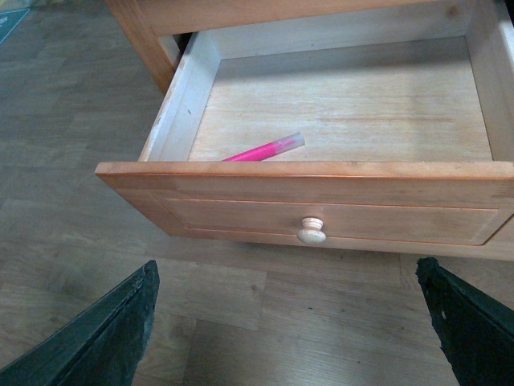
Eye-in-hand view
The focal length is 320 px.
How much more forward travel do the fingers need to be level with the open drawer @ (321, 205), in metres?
0.144 metres.
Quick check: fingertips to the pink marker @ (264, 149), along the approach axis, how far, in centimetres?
27.1 centimetres.
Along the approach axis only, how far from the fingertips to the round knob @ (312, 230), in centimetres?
14.7 centimetres.
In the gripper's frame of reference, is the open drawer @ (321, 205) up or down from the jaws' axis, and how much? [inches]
Down: 2.6 inches.
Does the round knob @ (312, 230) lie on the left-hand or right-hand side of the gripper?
Right.
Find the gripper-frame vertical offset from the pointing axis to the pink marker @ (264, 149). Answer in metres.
Down: 0.068 metres.
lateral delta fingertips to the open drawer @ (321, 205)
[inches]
Right: 1.7 inches.
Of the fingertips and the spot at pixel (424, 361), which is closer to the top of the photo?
The fingertips.
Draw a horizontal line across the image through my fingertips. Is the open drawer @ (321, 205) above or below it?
Above.
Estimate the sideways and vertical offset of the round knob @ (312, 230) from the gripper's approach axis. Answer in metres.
Right: 0.039 metres, down: 0.092 metres.
